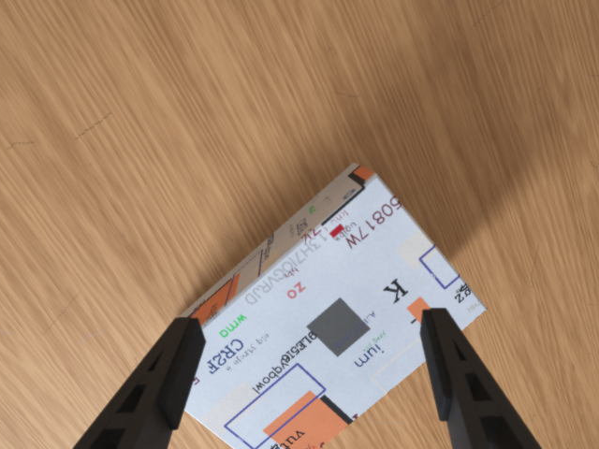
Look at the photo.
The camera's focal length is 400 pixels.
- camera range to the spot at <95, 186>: 16 cm.
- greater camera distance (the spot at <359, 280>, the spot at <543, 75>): The spot at <543, 75>.
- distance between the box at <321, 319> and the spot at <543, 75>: 13 cm.
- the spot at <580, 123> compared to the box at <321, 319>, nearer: The box at <321, 319>.
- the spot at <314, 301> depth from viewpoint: 13 cm.
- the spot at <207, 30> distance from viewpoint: 15 cm.
